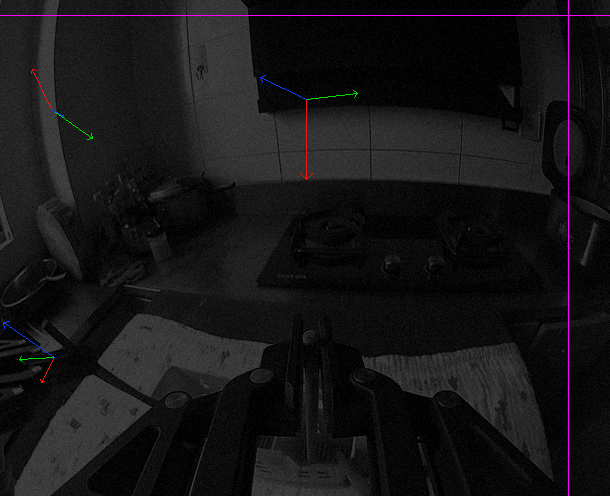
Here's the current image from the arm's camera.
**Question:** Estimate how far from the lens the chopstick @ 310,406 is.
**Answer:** 10.9cm

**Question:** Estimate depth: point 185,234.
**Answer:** 95.2cm

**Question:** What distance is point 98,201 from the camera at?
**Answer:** 77.0cm

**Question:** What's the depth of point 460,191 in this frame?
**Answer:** 85.1cm

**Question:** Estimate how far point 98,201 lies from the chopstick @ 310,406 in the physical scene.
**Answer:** 102.9cm

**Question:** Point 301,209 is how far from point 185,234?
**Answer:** 44.7cm

